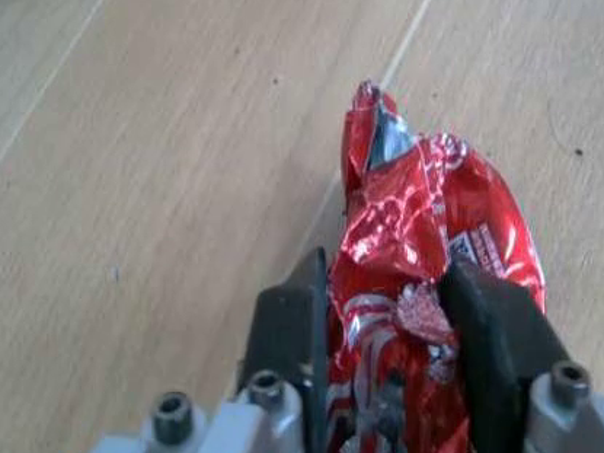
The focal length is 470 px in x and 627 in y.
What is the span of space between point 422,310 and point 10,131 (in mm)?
189

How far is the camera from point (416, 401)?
104mm

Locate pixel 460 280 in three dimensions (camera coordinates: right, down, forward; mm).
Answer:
(37, 9, 107)

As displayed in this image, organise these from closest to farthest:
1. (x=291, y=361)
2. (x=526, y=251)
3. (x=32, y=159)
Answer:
(x=291, y=361), (x=526, y=251), (x=32, y=159)

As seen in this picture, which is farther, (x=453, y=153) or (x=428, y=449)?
(x=453, y=153)

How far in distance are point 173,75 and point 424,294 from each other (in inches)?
5.13

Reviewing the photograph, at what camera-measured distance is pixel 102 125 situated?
19.8 centimetres

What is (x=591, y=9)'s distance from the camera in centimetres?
15.7

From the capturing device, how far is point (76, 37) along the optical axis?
0.219 m

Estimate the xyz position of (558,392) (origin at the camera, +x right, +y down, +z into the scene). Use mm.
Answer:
(46, 22, 79)

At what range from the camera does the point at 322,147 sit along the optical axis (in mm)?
167

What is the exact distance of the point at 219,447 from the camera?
0.241 feet

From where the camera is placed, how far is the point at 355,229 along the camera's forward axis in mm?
117

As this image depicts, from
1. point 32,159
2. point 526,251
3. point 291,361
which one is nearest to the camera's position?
point 291,361

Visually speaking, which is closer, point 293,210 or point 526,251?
point 526,251

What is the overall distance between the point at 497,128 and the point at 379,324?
0.075 meters

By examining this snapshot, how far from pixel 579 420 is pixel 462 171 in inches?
2.48

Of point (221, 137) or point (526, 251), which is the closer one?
point (526, 251)

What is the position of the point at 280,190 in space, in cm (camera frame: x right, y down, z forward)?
(-0.7, -0.9, 16.7)

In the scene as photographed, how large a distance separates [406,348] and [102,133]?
14.7 centimetres

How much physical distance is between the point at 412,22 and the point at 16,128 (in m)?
0.168

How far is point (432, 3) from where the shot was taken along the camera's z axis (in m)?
0.174

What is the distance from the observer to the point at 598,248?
0.132 m
